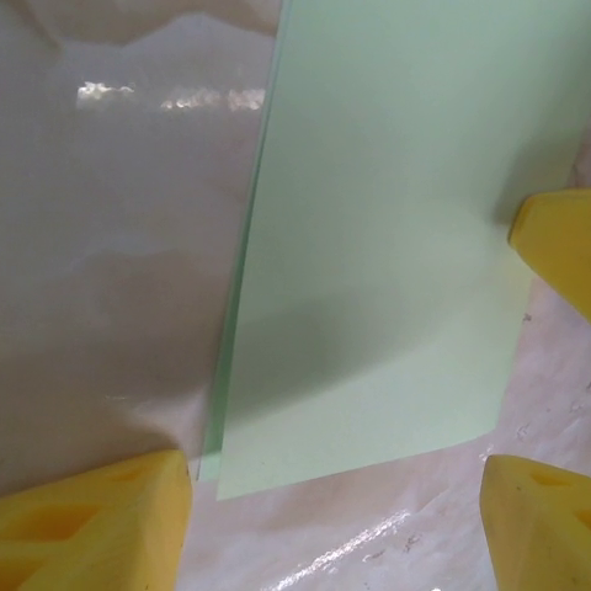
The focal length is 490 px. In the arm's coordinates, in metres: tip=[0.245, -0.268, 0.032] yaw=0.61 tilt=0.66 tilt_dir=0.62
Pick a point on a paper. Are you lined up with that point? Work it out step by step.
Paper: pixel (421, 113)
Where the gripper would land if lowered straight down: (286, 426)
Offset right in the picture ~ 0.034 m
Offset up in the picture ~ 0.063 m
Picture right, in the arm's axes = (cos(yaw), sin(yaw)) = (cos(0.61), sin(0.61)) = (0.820, 0.573)
Picture up, in the arm's axes = (-sin(yaw), cos(yaw)) = (-0.573, 0.820)
Move = offset right * picture right + offset up * picture up = 0.034 * (0.820, 0.573) + 0.063 * (-0.573, 0.820) = (-0.008, 0.071) m
Goal = tip + move = (0.245, -0.268) + (-0.008, 0.071) = (0.237, -0.197) m
Distance to move = sqrt((-0.008)**2 + 0.071**2) = 0.071 m
Lined up (within 0.02 m)? 0.071 >= 0.02, so no
